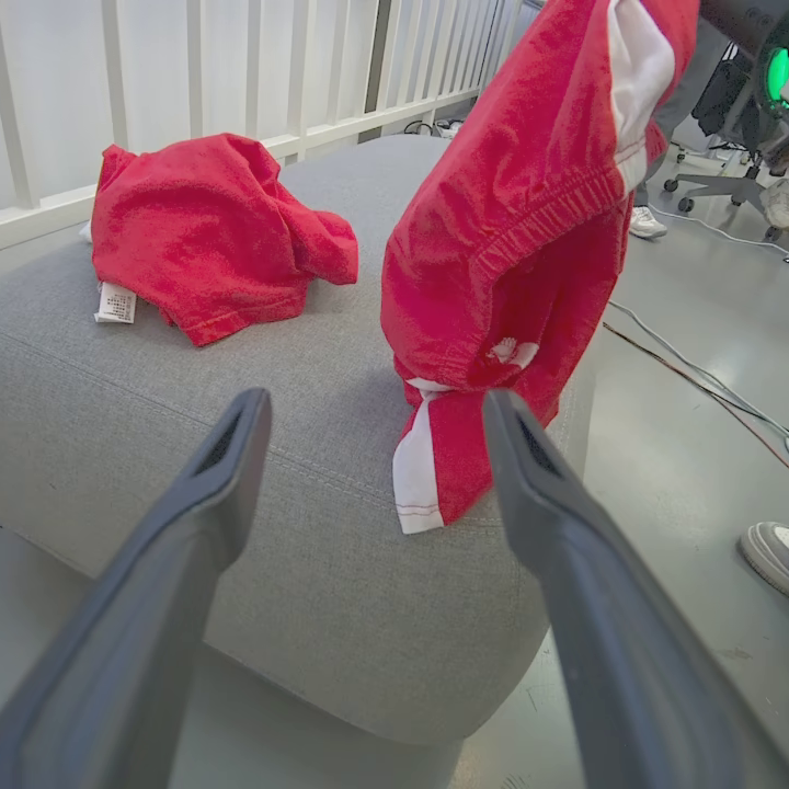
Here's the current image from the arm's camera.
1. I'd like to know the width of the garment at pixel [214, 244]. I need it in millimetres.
~199mm
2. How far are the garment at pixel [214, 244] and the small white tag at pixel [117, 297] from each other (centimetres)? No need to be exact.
~8cm
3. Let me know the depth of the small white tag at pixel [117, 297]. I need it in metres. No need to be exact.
~0.41m
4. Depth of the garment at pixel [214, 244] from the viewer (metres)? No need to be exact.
~0.40m
